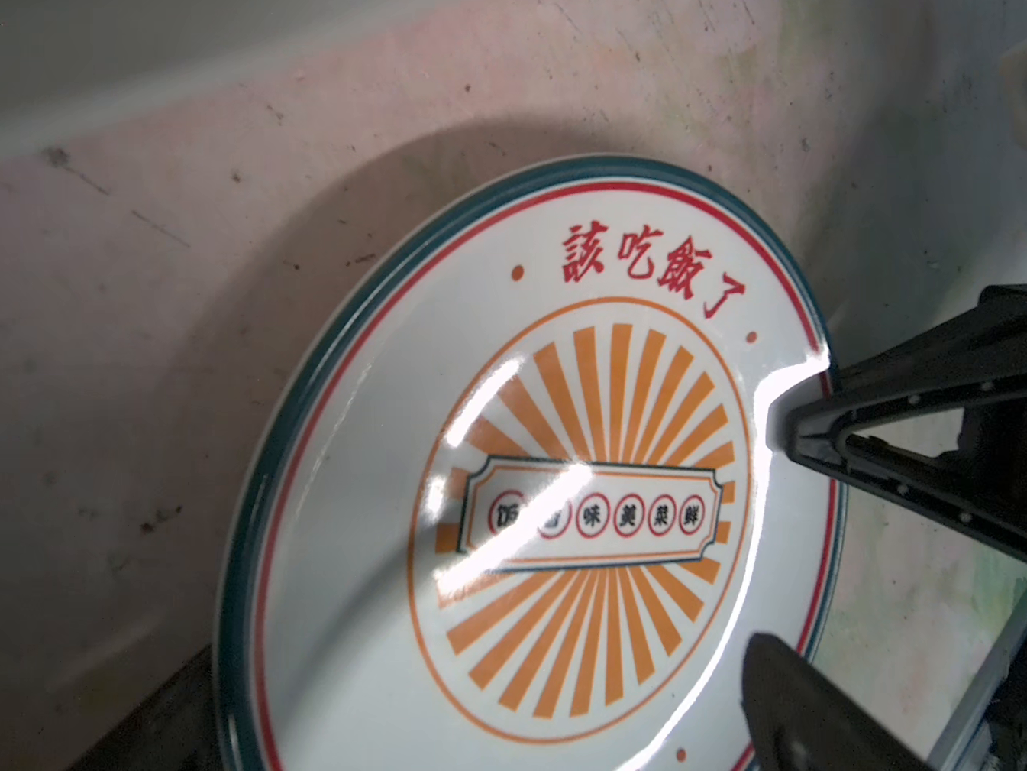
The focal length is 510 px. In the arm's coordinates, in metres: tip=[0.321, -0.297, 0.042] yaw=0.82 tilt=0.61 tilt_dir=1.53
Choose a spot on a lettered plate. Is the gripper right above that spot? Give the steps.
Lettered plate: at (531, 525)
Going straight down, the gripper lands at: (433, 598)
Gap right in the image ≈ 0.027 m
Gap up in the image ≈ 0.010 m
Image right, in the arm's axes = (cos(yaw), sin(yaw)) = (cos(0.82), sin(0.82)) = (0.682, 0.731)
Image up, in the arm's axes = (-sin(yaw), cos(yaw)) = (-0.731, 0.682)
Move = gap right · image right + gap up · image up = 0.027 · (0.682, 0.731) + 0.010 · (-0.731, 0.682) = (0.011, 0.027) m
Goal = tip + move = (0.321, -0.297) + (0.011, 0.027) = (0.332, -0.270) m
Distance to move = √(0.011² + 0.027²) = 0.029 m
Lined up (within 0.02 m)? 0.029 ≥ 0.02, so no
